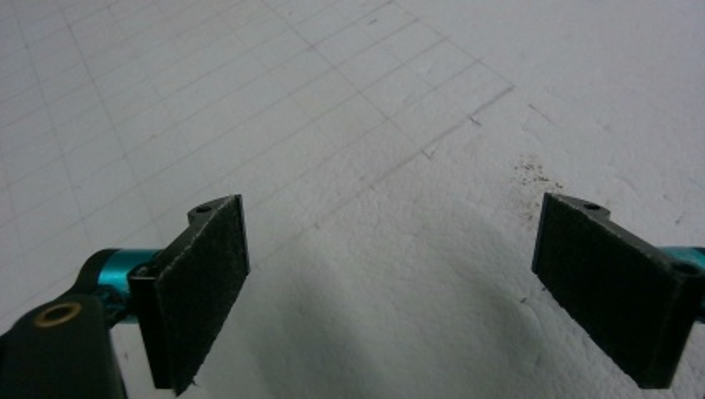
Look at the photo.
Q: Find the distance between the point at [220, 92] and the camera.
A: Approximately 0.162m
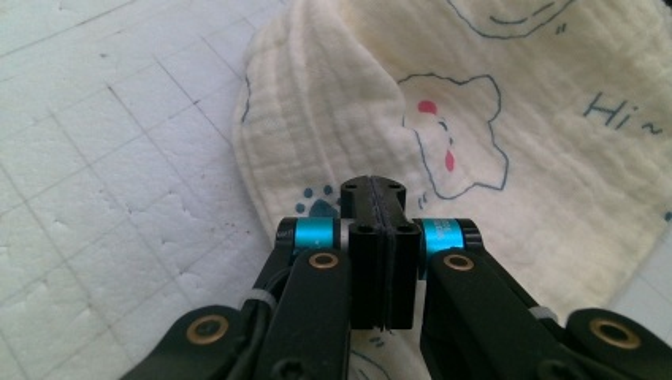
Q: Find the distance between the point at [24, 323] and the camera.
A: Approximately 0.091m
